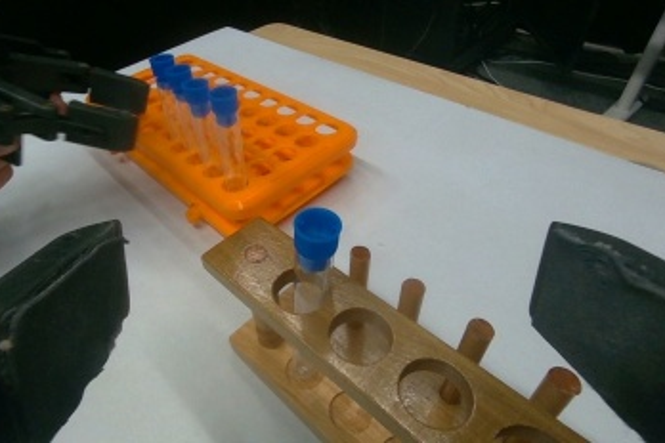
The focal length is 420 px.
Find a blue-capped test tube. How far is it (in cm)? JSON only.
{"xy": [195, 86], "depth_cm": 25.1}
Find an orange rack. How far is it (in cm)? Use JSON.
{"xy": [299, 142], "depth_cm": 31.3}
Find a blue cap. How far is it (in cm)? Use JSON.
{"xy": [318, 224], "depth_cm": 14.2}
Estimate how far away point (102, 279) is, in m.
0.073
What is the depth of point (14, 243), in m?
0.325
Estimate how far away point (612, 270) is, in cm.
6.8
